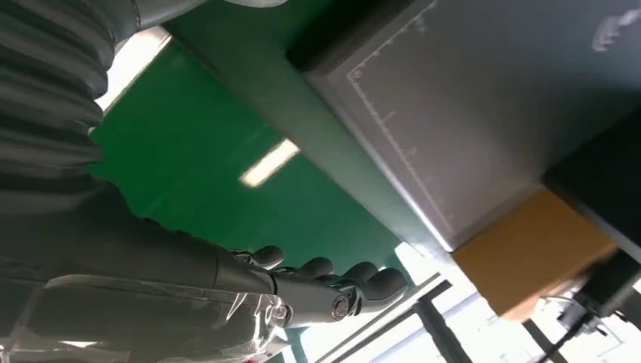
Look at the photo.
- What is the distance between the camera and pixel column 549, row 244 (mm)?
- It's about 475 millimetres away.
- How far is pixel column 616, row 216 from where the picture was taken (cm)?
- 34.6 centimetres, roughly.
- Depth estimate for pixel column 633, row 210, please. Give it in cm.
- That's 34.0 centimetres.
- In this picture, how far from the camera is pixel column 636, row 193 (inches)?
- I'd say 13.5 inches.
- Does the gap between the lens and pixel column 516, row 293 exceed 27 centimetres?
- yes
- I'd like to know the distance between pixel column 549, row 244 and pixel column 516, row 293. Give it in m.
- Estimated: 0.086 metres.
